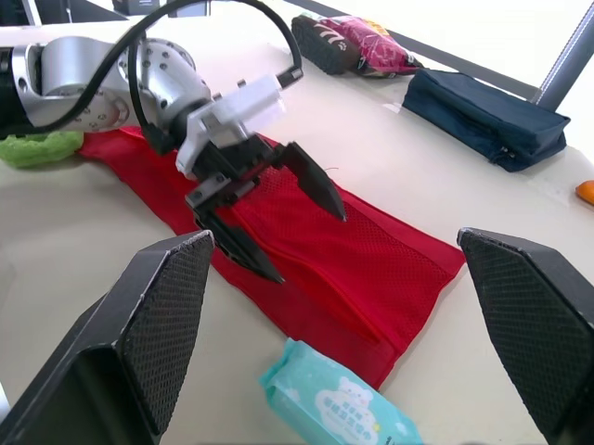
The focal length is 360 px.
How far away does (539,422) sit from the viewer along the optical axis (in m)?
0.071

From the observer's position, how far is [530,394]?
7.3 cm

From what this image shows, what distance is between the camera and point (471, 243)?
0.316ft

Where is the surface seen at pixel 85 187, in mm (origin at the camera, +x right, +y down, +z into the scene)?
(-207, -32, 350)

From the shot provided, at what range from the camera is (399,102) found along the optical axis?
620 millimetres

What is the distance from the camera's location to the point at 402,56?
2.138ft

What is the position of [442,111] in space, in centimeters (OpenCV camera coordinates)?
(22.3, -16.9, 56.0)

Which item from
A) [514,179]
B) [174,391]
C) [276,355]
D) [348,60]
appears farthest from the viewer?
[348,60]

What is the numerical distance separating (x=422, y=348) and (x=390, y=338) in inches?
0.96

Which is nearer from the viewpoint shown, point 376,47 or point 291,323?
point 291,323

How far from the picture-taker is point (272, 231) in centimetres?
32.8

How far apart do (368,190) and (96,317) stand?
1.216 ft

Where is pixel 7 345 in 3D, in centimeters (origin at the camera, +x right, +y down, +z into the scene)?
(-18.8, 8.1, 23.2)

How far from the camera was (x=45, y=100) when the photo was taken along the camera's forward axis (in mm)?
266

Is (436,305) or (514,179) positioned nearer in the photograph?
(436,305)

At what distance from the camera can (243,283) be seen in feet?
0.938

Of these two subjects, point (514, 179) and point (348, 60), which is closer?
point (514, 179)

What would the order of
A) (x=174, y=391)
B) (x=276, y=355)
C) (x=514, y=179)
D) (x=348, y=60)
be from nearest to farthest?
1. (x=174, y=391)
2. (x=276, y=355)
3. (x=514, y=179)
4. (x=348, y=60)

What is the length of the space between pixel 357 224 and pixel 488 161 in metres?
0.287

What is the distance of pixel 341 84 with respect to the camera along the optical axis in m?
0.633

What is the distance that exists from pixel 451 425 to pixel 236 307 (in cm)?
16.4

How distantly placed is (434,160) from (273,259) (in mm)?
299

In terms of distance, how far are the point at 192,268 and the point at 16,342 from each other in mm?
225
